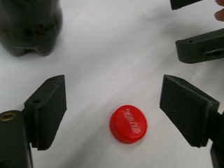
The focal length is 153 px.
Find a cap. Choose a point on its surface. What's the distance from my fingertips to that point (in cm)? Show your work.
Where the fingertips would meet: at (117, 86), depth ≈ 11.2 cm
Cap: at (128, 123), depth ≈ 12.3 cm
Forward = object depth - fingertip depth = 12.3 - 11.2 = 1.1 cm
Right of the fingertips ≈ 1.0 cm
Down from the fingertips ≈ 3.0 cm
Straight-line distance = sqrt(forward^2 + right^2 + down^2) = sqrt(1.1^2 + 1.0^2 + 3.0^2) = 3.3 cm
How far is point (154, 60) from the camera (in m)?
0.176
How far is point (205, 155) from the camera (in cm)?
13.2
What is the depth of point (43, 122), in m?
0.067
